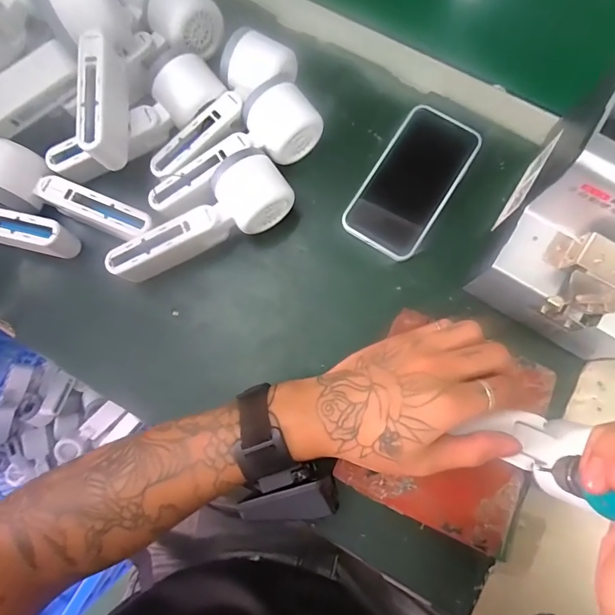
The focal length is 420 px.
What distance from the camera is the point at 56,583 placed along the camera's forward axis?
0.954 feet

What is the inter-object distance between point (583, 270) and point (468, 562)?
0.24 meters

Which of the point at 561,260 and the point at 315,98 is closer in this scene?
the point at 561,260

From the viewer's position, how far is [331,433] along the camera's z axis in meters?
0.29

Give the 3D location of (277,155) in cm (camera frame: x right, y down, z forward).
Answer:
(-2.6, -13.6, 37.7)

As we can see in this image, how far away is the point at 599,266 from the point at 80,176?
0.42 metres

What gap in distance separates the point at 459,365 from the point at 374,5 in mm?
1442

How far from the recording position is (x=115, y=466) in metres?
0.30

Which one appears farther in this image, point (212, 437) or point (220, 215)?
point (220, 215)

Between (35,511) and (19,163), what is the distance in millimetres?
287

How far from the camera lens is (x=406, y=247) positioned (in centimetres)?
38.6

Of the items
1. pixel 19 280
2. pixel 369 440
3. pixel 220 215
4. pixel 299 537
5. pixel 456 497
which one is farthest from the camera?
pixel 299 537

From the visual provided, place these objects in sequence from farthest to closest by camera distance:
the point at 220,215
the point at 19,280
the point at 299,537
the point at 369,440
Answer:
the point at 299,537 > the point at 19,280 > the point at 220,215 > the point at 369,440

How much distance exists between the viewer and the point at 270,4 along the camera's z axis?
0.42 metres

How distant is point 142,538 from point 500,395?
26.3 cm

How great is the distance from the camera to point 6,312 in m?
0.40

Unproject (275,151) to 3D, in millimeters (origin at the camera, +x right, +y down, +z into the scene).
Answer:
(-28, -138, 374)

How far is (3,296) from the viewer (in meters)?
0.40

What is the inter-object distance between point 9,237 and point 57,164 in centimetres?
7.3

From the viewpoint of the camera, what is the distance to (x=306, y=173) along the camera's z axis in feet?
1.34

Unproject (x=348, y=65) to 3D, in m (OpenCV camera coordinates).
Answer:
(0.042, -0.241, 0.417)

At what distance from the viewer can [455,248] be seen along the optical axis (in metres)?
0.39

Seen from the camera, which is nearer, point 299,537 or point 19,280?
point 19,280
